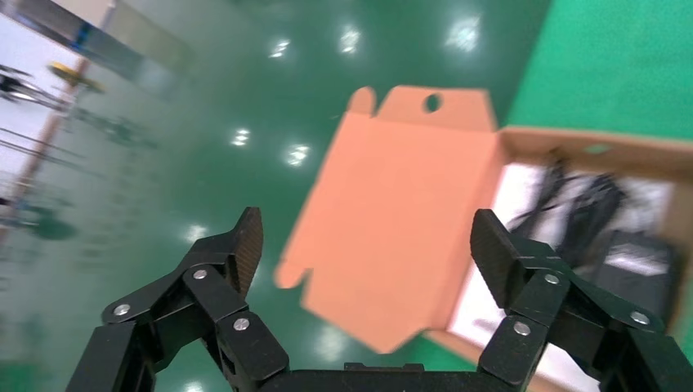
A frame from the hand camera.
(1) distance from camera to the surface at (537,95) in inches?
Solution: 16.2
(2) distance from camera to the lid @ (400,204) in inches?
Solution: 18.0
(3) distance from camera to the surface at (406,119) in inches?
Solution: 19.7
(4) distance from camera to the mouse @ (633,261) in inches?
Solution: 11.8
(5) distance from camera to the surface at (622,119) in inches?
Solution: 13.9
